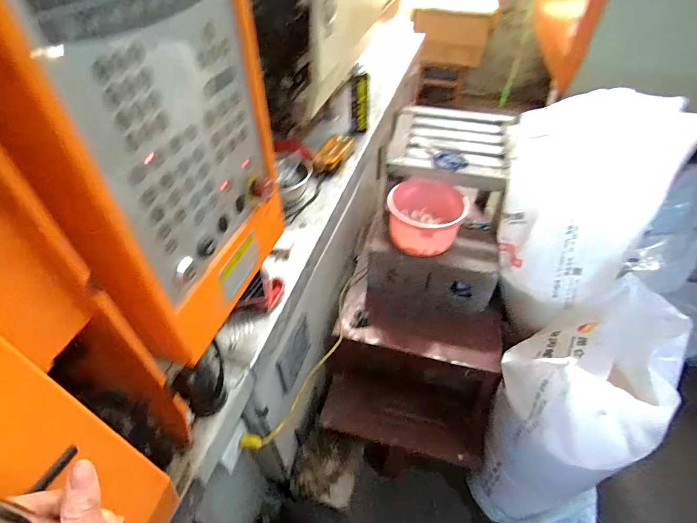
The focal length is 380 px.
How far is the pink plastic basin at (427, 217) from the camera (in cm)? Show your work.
Edge pixels: (386, 205), (470, 205)
Real size ≈ 24.2 cm
Size in pixels = 470 - 386 = 84 px
Depth = focal length * real size / size in pixels = 380 * 24.2 / 84 = 109.5 cm
